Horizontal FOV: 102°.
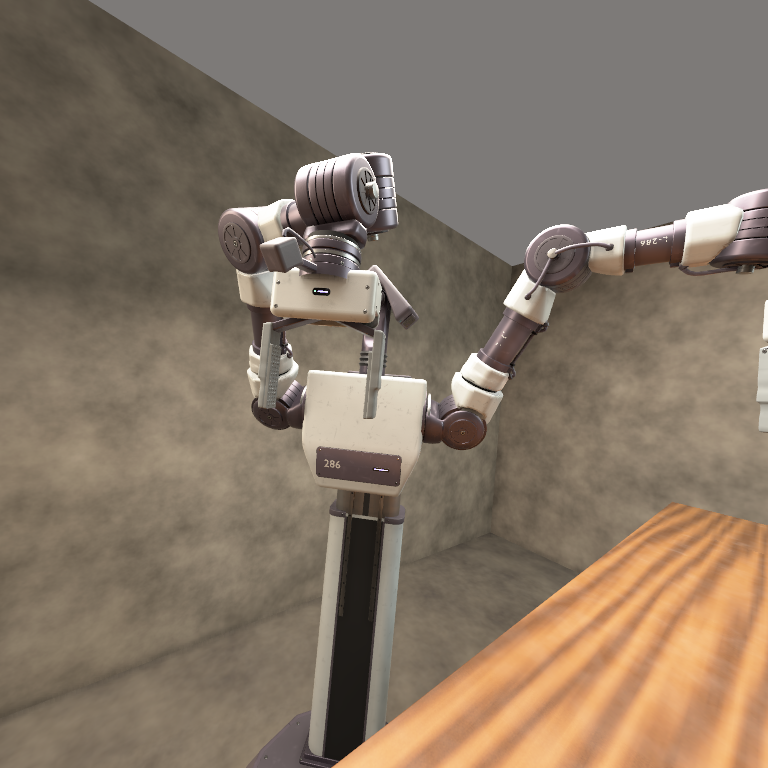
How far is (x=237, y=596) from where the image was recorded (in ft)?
5.067

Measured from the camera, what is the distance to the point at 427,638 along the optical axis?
1.595 metres

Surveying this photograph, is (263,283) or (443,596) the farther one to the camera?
(443,596)

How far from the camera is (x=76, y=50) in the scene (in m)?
1.127

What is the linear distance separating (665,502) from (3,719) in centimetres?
333.4

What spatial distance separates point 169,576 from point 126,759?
0.530m

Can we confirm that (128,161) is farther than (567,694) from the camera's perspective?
Yes

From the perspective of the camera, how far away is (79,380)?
116.3cm

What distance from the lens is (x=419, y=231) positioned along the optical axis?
223.3 centimetres

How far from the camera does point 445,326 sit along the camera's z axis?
2447 mm

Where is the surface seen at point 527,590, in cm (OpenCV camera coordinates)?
(97.3, 140.1, 208.6)

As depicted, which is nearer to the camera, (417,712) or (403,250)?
(417,712)

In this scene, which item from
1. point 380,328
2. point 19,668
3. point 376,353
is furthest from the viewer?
point 19,668

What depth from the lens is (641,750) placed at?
371 mm

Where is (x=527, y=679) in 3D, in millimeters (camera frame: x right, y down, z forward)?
(212, 436, 453)

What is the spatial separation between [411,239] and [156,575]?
92.98 inches

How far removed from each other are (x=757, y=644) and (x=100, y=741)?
1850 millimetres

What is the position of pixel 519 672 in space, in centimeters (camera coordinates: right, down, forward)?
(20.4, 43.5, 46.4)

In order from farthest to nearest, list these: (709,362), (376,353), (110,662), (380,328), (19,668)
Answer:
(709,362) > (110,662) > (19,668) > (380,328) > (376,353)

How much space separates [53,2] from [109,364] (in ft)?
4.203

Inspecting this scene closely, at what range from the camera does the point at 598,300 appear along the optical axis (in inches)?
95.35

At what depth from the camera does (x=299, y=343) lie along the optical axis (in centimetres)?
169.8

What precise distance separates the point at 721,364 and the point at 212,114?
3.090m
